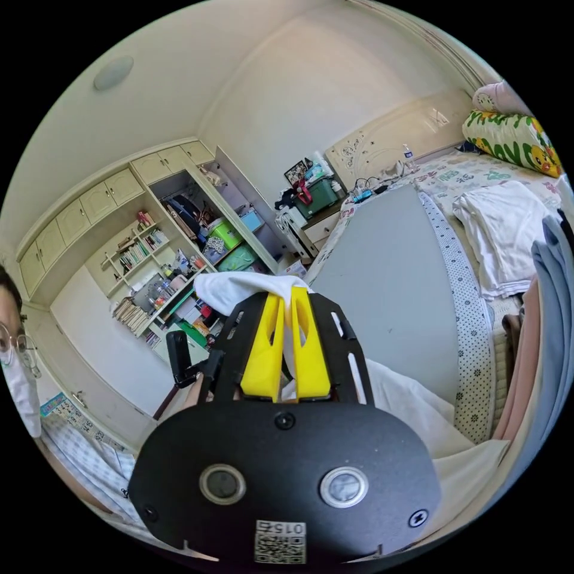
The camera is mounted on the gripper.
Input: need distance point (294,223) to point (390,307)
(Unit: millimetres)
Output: Roughly 2378 mm in a straight line.
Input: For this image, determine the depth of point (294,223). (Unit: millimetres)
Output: 2507 mm from the camera.
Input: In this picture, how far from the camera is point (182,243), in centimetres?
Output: The camera is 252.6 cm from point (182,243).
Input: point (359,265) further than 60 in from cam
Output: no
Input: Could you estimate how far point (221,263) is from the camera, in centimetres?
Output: Point (221,263) sits about 287.9 cm away.
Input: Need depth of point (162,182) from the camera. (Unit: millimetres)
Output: Somewhere near 2162 mm.
